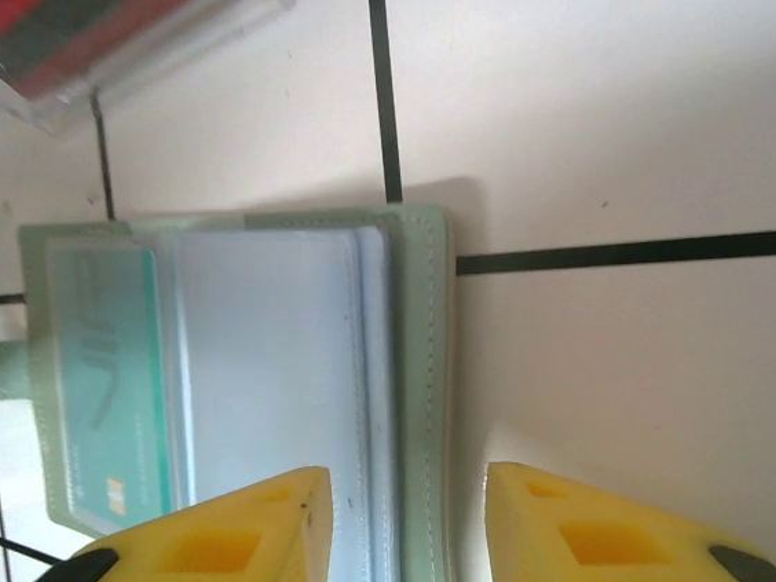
- find the forward offset of the teal card near (102, 285) from the fingertips along the approach axis
Tell me briefly.
- About 2.9 inches, forward only.
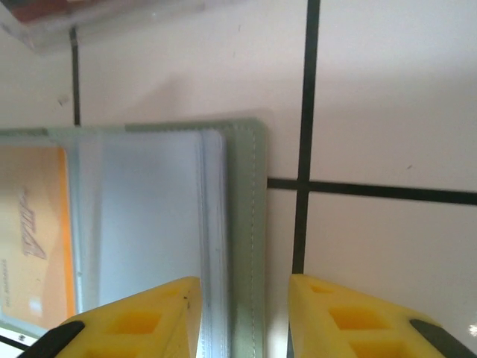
- find the forward offset of the tan-orange credit card near (37, 289) from the fingertips along the approach axis
Tell me briefly.
- About 1.3 inches, forward only.
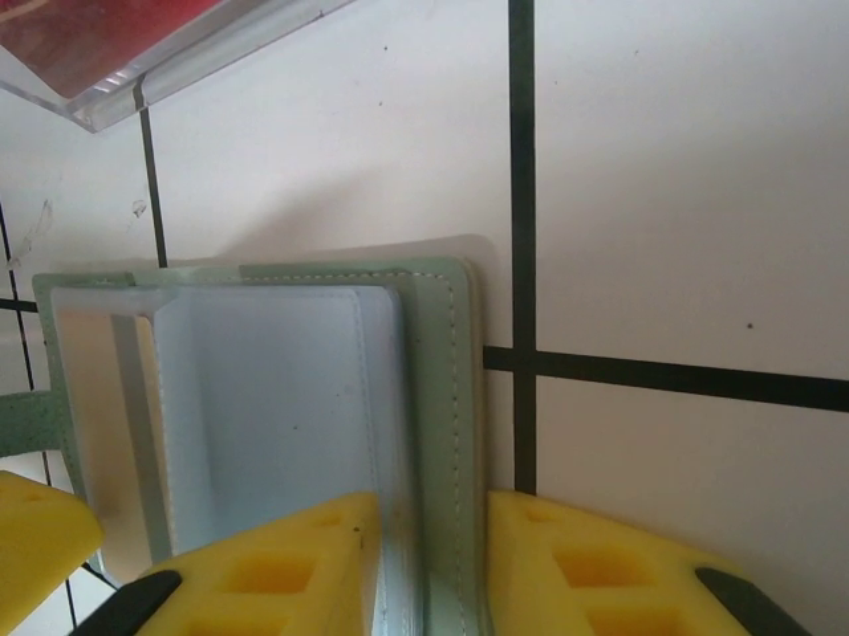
- find the forward offset of the red credit card near (72, 43) from the fingertips along the approach axis
Tell me briefly.
- About 2.2 inches, forward only.
